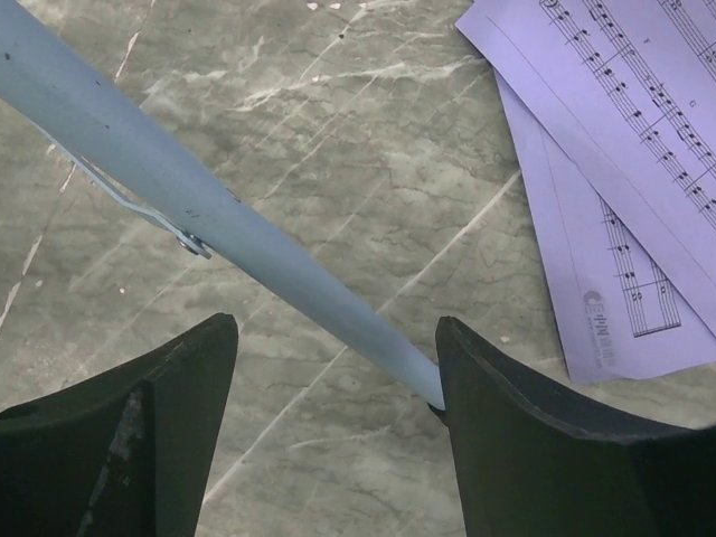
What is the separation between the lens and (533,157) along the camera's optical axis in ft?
0.706

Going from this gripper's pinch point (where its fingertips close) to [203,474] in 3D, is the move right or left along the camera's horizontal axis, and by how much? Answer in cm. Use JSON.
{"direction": "left", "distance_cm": 3.1}

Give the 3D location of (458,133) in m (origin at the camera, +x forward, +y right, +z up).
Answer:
(0.228, 0.047, 0.063)

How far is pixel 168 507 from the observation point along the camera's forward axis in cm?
9.7

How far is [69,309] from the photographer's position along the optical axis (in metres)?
0.211

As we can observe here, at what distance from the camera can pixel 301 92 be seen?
224mm

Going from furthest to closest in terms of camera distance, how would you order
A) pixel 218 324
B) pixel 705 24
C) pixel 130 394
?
pixel 705 24, pixel 218 324, pixel 130 394

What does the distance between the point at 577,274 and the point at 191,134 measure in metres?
0.184

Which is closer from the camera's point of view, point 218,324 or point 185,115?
point 218,324

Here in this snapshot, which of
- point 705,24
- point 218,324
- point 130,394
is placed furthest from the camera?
point 705,24

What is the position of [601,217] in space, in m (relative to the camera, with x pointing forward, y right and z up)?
(0.213, 0.107, 0.022)

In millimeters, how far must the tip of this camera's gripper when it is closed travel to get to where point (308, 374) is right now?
75

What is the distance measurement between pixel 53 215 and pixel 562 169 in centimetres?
22.7

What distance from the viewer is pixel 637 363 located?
21.3 cm

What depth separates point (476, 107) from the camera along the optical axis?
229 millimetres

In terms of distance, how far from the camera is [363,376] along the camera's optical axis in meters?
0.218

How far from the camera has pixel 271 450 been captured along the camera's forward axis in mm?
214

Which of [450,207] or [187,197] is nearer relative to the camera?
[187,197]

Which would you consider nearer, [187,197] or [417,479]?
[187,197]

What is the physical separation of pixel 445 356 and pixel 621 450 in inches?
3.46

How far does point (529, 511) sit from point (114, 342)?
193 millimetres

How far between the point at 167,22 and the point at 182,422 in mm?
195

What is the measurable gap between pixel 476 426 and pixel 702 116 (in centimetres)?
19.6

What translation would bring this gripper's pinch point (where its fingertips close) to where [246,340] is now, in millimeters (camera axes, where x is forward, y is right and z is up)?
(67, -42, -14)

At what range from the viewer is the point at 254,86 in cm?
22.3

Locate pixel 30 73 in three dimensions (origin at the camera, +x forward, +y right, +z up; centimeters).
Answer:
(7.1, -4.9, 2.9)

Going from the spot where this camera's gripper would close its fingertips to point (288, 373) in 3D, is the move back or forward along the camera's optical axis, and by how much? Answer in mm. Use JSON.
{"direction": "forward", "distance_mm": 67}
